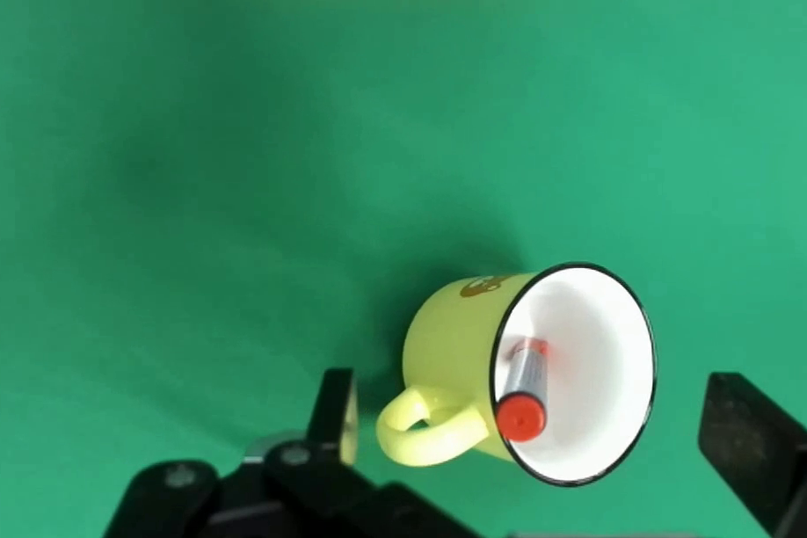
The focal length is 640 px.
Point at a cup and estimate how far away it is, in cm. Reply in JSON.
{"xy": [567, 306], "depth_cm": 31.5}
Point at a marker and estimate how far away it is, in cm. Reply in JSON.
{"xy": [519, 411], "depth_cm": 23.0}
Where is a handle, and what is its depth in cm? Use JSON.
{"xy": [422, 447], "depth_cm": 25.7}
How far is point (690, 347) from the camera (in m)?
0.443
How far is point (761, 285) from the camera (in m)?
0.480
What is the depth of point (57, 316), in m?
0.249
